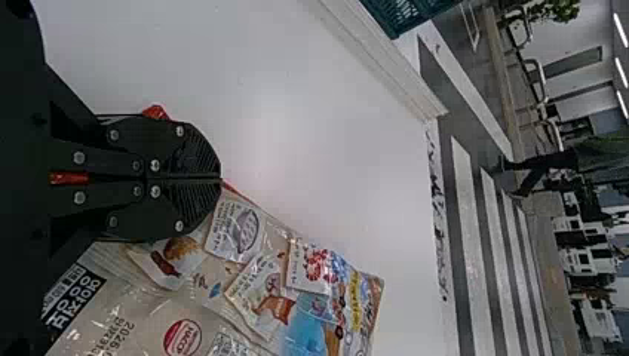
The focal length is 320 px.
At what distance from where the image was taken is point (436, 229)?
243.1cm

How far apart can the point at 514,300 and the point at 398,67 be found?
165.76 inches

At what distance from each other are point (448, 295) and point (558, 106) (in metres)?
12.643

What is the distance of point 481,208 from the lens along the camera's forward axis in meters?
3.483

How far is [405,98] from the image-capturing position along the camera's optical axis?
0.523 m

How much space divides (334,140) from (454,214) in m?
2.735

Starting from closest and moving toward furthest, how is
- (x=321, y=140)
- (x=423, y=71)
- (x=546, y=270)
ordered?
(x=321, y=140) → (x=423, y=71) → (x=546, y=270)

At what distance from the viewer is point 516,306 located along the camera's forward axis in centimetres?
373.9

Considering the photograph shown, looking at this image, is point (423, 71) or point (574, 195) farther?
point (574, 195)

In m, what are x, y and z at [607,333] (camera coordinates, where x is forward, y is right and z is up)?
(6.498, 5.829, -3.171)

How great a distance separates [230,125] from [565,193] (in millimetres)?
9021

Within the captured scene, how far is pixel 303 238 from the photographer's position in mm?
286

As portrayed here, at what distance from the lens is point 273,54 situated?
0.313 meters

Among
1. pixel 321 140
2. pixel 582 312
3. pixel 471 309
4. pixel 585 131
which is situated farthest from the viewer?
pixel 585 131

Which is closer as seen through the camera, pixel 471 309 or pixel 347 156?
pixel 347 156

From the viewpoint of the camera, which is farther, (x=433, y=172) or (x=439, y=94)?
(x=439, y=94)

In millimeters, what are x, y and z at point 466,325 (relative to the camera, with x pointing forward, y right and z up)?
(2478, 1138, -1155)

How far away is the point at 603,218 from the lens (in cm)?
789.3

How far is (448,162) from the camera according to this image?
9.756 feet

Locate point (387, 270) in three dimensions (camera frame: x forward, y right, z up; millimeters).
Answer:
(377, 80, -110)

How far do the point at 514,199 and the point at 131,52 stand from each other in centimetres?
574.9

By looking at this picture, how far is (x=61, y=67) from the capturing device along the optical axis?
0.178 m

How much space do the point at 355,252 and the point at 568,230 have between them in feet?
29.352
